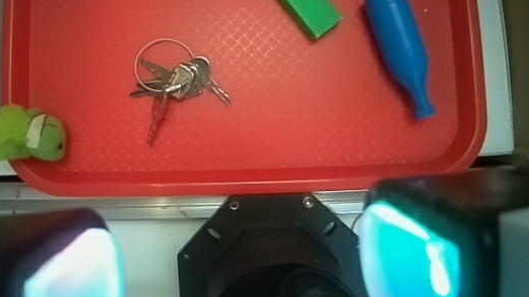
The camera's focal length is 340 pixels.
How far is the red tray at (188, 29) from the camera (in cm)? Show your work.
True size ~ 43.8 cm
Endpoints: (3, 29), (477, 29)
Size in pixels = 477 - 3 = 474 px
Depth = focal length * true size / size in pixels = 340 * 43.8 / 474 = 31.4 cm
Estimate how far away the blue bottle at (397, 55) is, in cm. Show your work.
True size ~ 3.6 cm
Endpoints: (383, 61), (424, 46)
Size in pixels = sqrt((424 - 383)**2 + (61 - 46)**2) = 44 px
Depth = focal length * true size / size in pixels = 340 * 3.6 / 44 = 27.8 cm
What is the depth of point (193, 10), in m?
0.31
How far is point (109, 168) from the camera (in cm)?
30.1
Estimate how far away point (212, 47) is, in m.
0.31
